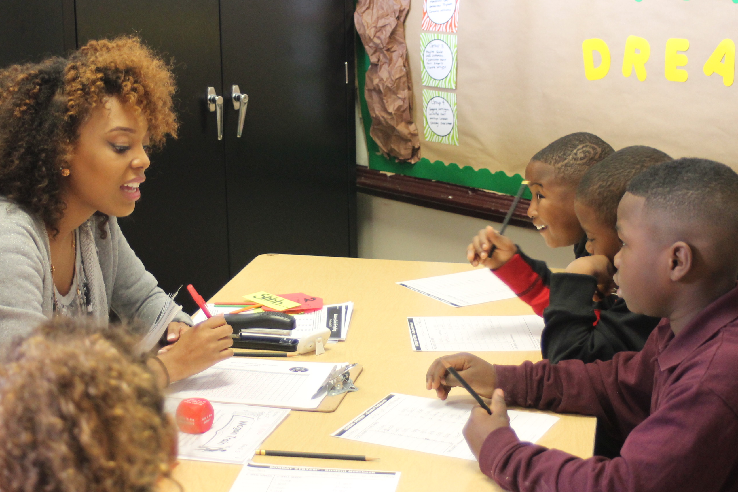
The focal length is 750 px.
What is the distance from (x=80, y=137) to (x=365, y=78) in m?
1.86

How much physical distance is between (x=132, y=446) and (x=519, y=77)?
7.37 feet

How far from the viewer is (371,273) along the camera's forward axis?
200cm

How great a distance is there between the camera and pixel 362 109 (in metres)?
3.13

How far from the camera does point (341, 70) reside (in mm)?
2999

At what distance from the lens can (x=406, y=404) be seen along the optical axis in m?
1.21

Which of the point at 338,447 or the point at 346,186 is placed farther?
the point at 346,186

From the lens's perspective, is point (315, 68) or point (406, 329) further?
point (315, 68)

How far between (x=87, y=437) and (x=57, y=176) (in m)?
0.90

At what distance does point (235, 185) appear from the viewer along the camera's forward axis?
2.72 metres

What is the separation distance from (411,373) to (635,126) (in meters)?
1.33

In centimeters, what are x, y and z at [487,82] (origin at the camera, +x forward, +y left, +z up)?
(267, -42, 58)

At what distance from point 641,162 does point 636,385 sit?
0.48m

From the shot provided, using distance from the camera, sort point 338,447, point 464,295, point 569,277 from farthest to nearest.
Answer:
point 464,295 > point 569,277 > point 338,447

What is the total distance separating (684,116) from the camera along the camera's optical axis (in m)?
2.17

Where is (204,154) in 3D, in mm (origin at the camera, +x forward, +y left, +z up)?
(2582, 571, 317)

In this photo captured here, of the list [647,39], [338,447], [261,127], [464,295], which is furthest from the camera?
[261,127]

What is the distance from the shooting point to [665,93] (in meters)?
2.21

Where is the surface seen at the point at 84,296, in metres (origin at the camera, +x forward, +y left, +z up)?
(1.44, 0.55, -0.10)

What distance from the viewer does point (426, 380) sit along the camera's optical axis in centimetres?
129

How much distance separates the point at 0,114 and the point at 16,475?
99 cm

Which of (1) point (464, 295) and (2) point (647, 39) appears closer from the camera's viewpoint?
(1) point (464, 295)

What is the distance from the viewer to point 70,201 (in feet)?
4.45
